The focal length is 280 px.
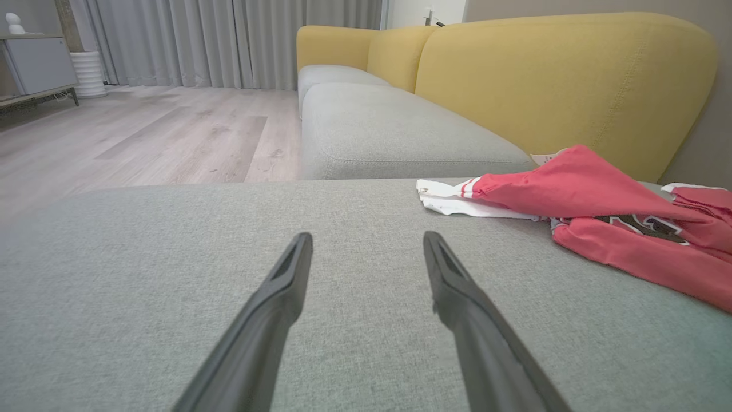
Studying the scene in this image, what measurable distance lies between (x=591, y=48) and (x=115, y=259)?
0.911m

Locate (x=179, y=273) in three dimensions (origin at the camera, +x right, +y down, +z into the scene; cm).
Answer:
(-14.2, 4.1, 21.0)

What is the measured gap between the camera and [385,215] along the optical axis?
0.979ft

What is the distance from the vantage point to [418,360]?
16.4 cm

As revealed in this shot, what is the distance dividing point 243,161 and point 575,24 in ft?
4.338

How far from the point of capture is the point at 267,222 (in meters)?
0.276

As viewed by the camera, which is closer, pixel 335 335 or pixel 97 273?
pixel 335 335

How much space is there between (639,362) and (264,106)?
268.7 cm

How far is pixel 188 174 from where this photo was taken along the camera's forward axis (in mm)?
1176

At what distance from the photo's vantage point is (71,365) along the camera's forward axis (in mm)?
146

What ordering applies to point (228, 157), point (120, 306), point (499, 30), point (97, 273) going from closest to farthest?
point (120, 306) < point (97, 273) < point (499, 30) < point (228, 157)

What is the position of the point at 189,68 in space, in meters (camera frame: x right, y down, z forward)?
(-1.885, -1.607, 2.898)

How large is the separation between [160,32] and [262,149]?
2.435 meters

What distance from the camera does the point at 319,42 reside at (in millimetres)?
2468

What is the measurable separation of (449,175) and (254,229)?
478 mm

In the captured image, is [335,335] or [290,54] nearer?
[335,335]

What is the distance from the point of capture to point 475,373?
2.59 inches

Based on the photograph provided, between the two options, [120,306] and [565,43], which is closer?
[120,306]

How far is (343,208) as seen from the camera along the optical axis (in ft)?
1.010

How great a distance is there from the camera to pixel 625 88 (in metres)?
0.559

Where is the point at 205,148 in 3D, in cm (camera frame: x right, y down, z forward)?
(-85.2, -37.4, 146.1)

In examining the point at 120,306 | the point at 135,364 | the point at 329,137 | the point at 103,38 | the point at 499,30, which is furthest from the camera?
the point at 103,38

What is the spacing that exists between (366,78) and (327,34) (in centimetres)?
106.1
